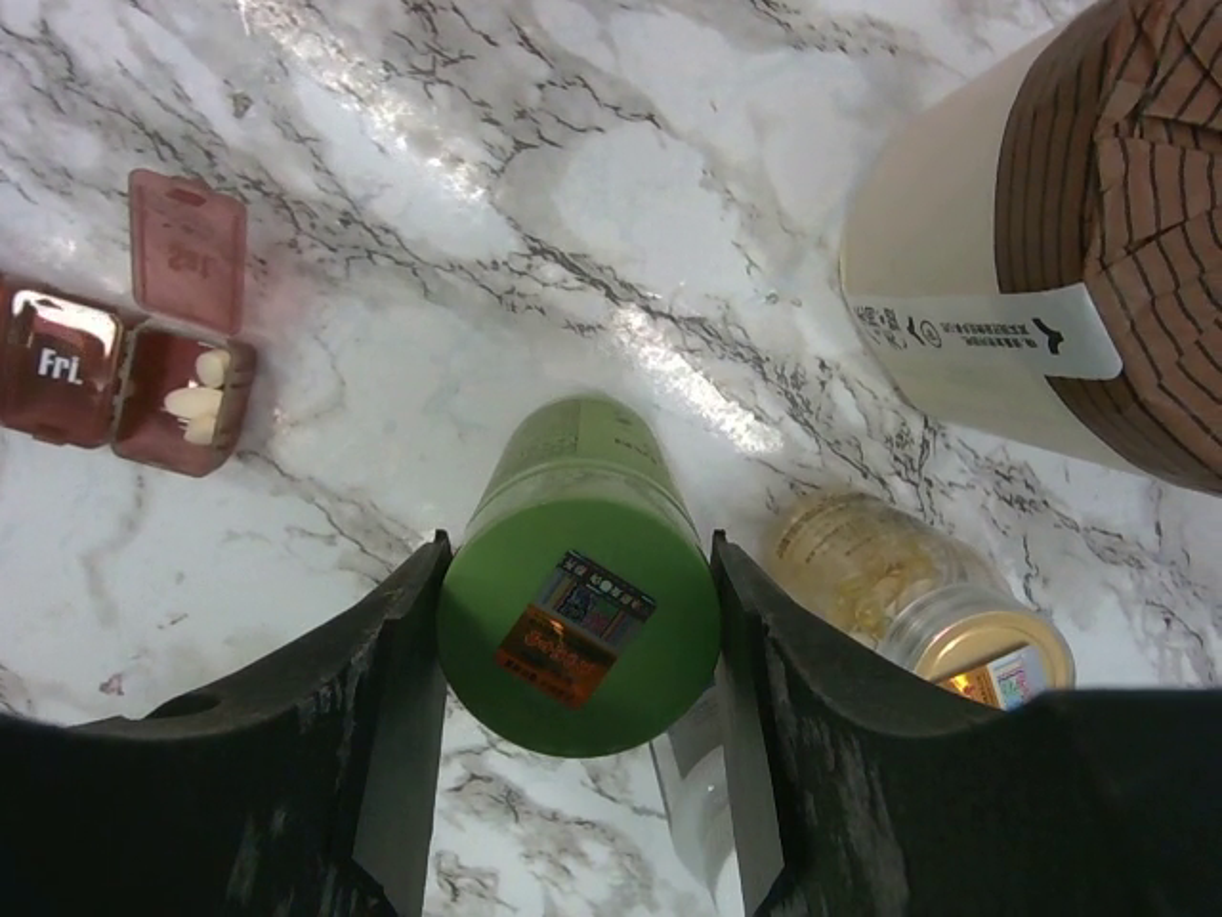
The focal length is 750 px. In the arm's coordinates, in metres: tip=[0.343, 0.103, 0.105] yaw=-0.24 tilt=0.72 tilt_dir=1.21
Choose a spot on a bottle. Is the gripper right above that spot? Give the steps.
Bottle: at (554, 501)
Going straight down, the gripper lands at: (585, 561)
Offset right in the picture ≈ -0.006 m
Offset up in the picture ≈ 0.018 m
Picture right, in the arm's axes = (cos(yaw), sin(yaw)) = (cos(-0.24), sin(-0.24)) = (0.971, -0.238)
Picture up, in the arm's axes = (-sin(yaw), cos(yaw)) = (0.238, 0.971)
Move = offset right * picture right + offset up * picture up = -0.006 * (0.971, -0.238) + 0.018 * (0.238, 0.971) = (-0.002, 0.019) m
New position = tip + move = (0.343, 0.103) + (-0.002, 0.019) = (0.341, 0.122) m
Length of the move = sqrt((-0.002)^2 + 0.019^2) = 0.019 m
Lined up (within 0.02 m)? 0.019 < 0.02, so yes
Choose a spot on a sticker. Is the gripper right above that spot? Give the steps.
Sticker: at (579, 625)
Going straight down, the gripper lands at: (585, 561)
Offset right in the picture ≈ -0.002 m
Offset up in the picture ≈ -0.004 m
Picture right, in the arm's axes = (cos(yaw), sin(yaw)) = (cos(-0.24), sin(-0.24)) = (0.971, -0.238)
Picture up, in the arm's axes = (-sin(yaw), cos(yaw)) = (0.238, 0.971)
Move = offset right * picture right + offset up * picture up = -0.002 * (0.971, -0.238) + (-0.004) * (0.238, 0.971) = (-0.003, -0.003) m
New position = tip + move = (0.343, 0.103) + (-0.003, -0.003) = (0.340, 0.100) m
Length of the move = sqrt((-0.003)^2 + (-0.003)^2) = 0.004 m
Lined up (within 0.02 m)? 0.004 < 0.02, so yes
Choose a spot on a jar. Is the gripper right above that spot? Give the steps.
Jar: at (879, 564)
Going straight down, the gripper lands at: (585, 561)
Offset right in the picture ≈ 0.078 m
Offset up in the picture ≈ -0.015 m
Picture right, in the arm's axes = (cos(yaw), sin(yaw)) = (cos(-0.24), sin(-0.24)) = (0.971, -0.238)
Picture up, in the arm's axes = (-sin(yaw), cos(yaw)) = (0.238, 0.971)
Move = offset right * picture right + offset up * picture up = 0.078 * (0.971, -0.238) + (-0.015) * (0.238, 0.971) = (0.072, -0.033) m
New position = tip + move = (0.343, 0.103) + (0.072, -0.033) = (0.415, 0.070) m
Length of the move = sqrt(0.072^2 + (-0.033)^2) = 0.079 m
Lined up (within 0.02 m)? 0.079 >= 0.02, so no
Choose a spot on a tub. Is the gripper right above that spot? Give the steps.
Tub: at (955, 249)
Going straight down, the gripper lands at: (585, 561)
Offset right in the picture ≈ 0.085 m
Offset up in the picture ≈ 0.063 m
Picture right, in the arm's axes = (cos(yaw), sin(yaw)) = (cos(-0.24), sin(-0.24)) = (0.971, -0.238)
Picture up, in the arm's axes = (-sin(yaw), cos(yaw)) = (0.238, 0.971)
Move = offset right * picture right + offset up * picture up = 0.085 * (0.971, -0.238) + 0.063 * (0.238, 0.971) = (0.098, 0.041) m
New position = tip + move = (0.343, 0.103) + (0.098, 0.041) = (0.441, 0.144) m
Length of the move = sqrt(0.098^2 + 0.041^2) = 0.106 m
Lined up (within 0.02 m)? 0.106 >= 0.02, so no
